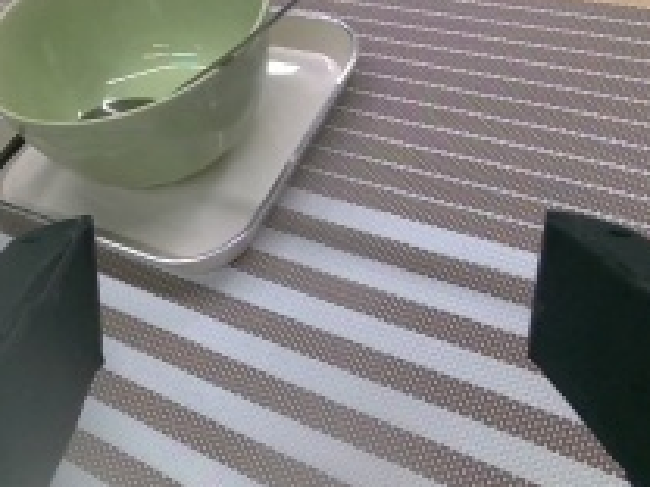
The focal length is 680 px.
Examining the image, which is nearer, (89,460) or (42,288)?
(42,288)

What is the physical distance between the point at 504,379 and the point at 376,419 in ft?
0.14

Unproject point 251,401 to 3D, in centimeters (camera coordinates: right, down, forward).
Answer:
(-2.5, 5.3, 23.2)

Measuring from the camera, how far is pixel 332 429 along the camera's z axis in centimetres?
22.3

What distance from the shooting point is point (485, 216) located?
265 mm

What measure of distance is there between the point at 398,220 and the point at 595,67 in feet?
0.39

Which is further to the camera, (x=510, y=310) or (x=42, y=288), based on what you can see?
(x=510, y=310)

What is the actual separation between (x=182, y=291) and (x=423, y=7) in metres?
0.19

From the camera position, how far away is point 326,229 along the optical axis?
0.888ft

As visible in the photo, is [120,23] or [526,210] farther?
[120,23]

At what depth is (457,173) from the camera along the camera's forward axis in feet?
0.92

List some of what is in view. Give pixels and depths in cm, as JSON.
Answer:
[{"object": "placemat", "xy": [470, 138], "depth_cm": 29.0}, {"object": "small white tray", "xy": [285, 138], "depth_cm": 29.9}, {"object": "green bowl", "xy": [129, 45], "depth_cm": 31.1}]

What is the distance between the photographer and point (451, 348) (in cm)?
23.5

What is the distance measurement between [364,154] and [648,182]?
10.8cm

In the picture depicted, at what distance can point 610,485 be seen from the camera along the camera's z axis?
205 mm

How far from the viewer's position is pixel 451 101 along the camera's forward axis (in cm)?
30.4

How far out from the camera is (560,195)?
0.875ft

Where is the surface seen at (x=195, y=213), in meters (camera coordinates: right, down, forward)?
(-0.054, -0.012, 0.280)
